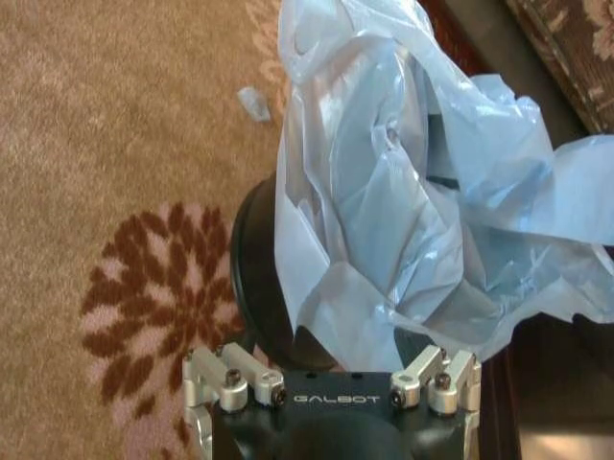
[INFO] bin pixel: [254, 278]
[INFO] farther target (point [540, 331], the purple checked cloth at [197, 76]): purple checked cloth not visible
